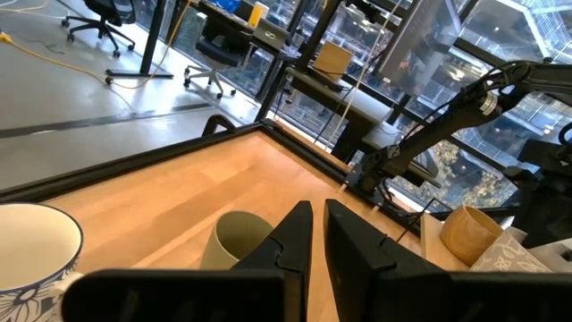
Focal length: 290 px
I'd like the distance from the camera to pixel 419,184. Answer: Approximately 117.4 cm.
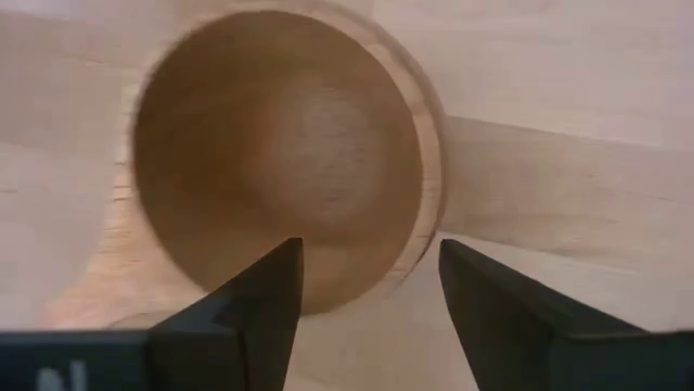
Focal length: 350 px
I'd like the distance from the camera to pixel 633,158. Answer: Approximately 13.6 cm.
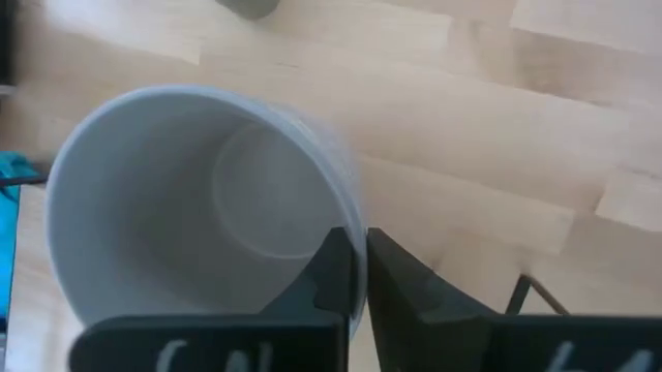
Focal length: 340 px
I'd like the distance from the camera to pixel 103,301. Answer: Approximately 11.9 cm.
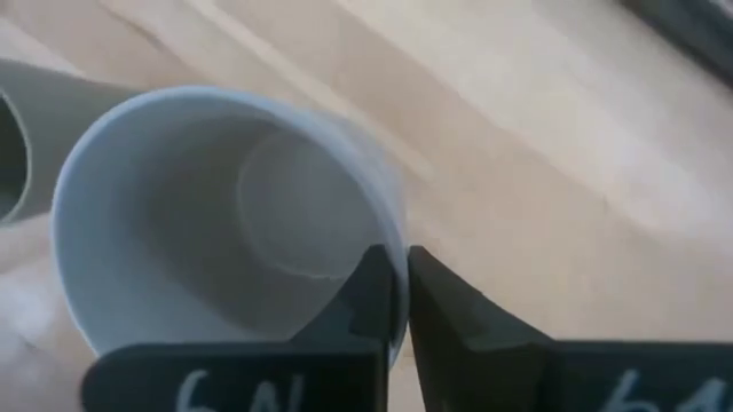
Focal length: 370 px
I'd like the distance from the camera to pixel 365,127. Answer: Approximately 26.5 cm.
